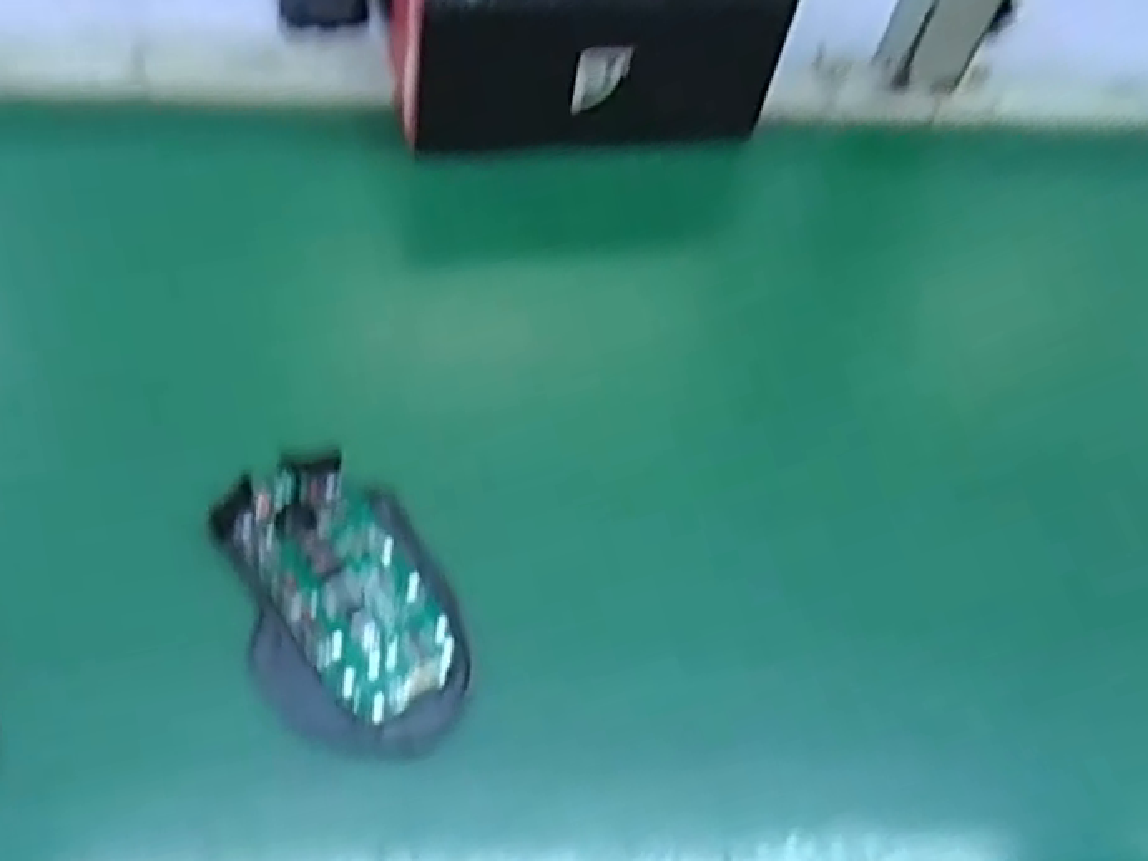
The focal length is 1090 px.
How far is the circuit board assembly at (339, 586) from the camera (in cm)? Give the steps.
Endpoints: (300, 455), (390, 758)
True size ≈ 11.4 cm
Apparent size = √((390 − 300)² + (758 − 455)²) = 316 px
Depth = focal length × true size ÷ apparent size = 1090 × 11.4 ÷ 316 = 39.3 cm
